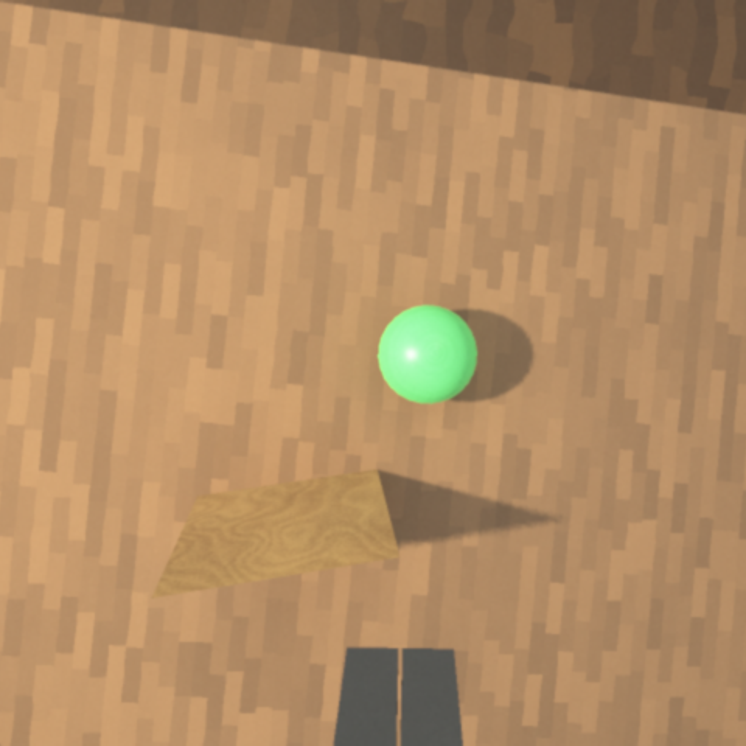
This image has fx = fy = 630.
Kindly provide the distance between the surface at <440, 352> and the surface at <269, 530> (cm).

15.0

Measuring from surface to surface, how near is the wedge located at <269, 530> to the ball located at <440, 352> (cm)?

6.0

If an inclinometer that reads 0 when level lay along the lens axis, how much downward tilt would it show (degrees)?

87

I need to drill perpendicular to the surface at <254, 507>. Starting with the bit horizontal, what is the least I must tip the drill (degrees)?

13

